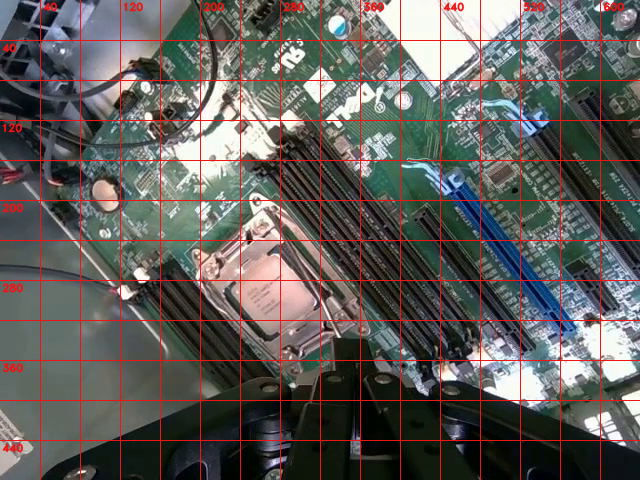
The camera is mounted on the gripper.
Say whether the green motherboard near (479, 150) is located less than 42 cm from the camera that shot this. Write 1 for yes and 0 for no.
1
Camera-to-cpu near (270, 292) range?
Somewhere near 23.1 cm.
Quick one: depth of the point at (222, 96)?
Somewhere near 21.1 cm.
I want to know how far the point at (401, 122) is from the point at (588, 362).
Just about 15.5 cm.
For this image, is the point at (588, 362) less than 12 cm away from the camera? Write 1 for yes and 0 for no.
0
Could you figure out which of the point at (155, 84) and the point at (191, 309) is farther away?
The more distant is the point at (191, 309).
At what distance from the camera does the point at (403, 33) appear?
Looks like 16.9 cm.
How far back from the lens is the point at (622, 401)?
Maybe 19.3 cm.
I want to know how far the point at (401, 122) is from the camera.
Roughly 19.0 cm.
